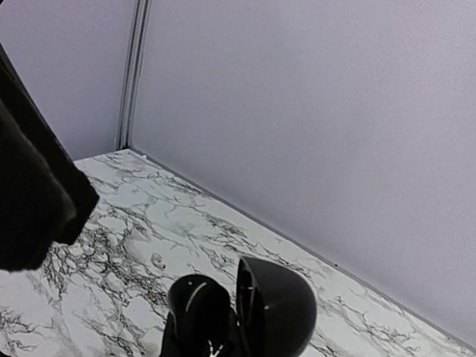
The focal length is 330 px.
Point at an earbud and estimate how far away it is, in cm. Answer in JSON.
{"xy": [198, 300], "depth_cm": 7.9}
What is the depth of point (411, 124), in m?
0.462
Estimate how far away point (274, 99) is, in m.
0.617
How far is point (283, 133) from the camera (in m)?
0.623
